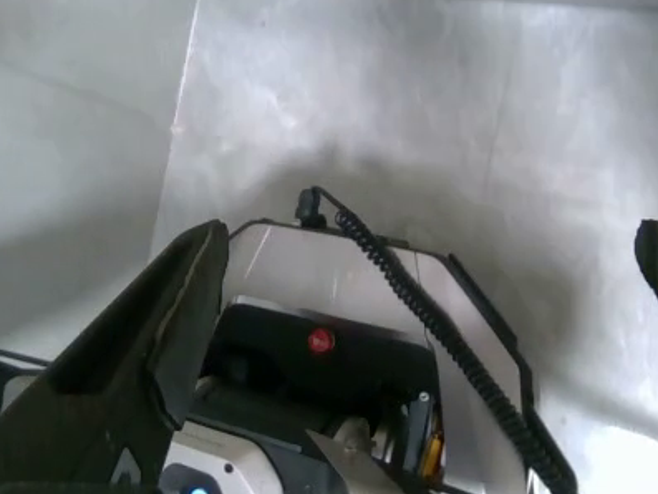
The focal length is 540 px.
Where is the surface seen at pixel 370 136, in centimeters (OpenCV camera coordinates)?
(6.8, -17.4, 85.3)

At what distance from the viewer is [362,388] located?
587 millimetres

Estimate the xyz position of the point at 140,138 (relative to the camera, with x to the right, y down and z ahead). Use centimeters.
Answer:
(-31.0, -18.1, 94.9)

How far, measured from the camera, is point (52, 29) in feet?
2.55

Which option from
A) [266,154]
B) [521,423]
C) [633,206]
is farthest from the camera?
[266,154]

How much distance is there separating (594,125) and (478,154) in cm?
16.6

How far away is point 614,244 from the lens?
0.70 m

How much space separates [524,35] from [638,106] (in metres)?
0.19

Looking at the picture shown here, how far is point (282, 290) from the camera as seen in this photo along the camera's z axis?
0.62m

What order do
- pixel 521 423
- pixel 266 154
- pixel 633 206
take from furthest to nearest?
pixel 266 154 > pixel 633 206 > pixel 521 423

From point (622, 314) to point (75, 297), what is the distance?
82.4cm

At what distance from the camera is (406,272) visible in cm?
56.6

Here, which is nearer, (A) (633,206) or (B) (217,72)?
(A) (633,206)

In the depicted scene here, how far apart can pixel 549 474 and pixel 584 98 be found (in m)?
0.51

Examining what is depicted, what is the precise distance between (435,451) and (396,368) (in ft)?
0.30

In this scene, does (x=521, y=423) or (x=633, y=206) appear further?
(x=633, y=206)

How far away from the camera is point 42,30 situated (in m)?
0.77

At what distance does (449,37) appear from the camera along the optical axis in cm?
80.2

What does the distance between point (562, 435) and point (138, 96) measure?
0.84m

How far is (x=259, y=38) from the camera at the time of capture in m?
0.94

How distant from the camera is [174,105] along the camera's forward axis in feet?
3.27

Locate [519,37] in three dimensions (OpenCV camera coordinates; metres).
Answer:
(0.278, -0.306, 0.760)

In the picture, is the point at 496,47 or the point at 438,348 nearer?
the point at 438,348
